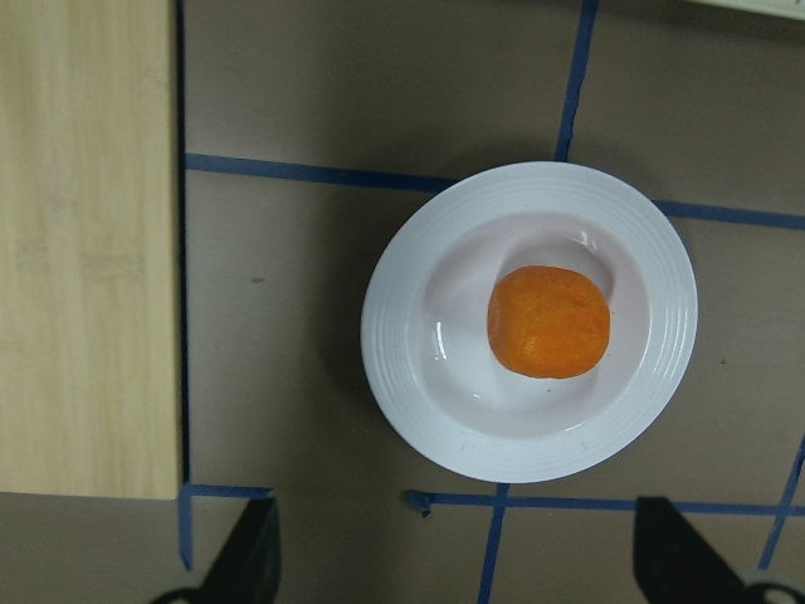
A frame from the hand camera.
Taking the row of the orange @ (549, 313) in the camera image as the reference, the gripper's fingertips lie below it.
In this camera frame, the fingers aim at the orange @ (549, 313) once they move up.
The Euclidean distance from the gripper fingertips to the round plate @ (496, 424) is 273 mm.
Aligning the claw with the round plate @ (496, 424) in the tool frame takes 53 mm to the right and 59 mm down.
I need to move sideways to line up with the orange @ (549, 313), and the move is 74 mm to the right.
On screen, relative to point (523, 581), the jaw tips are higher.
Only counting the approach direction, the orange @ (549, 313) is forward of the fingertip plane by 194 mm.
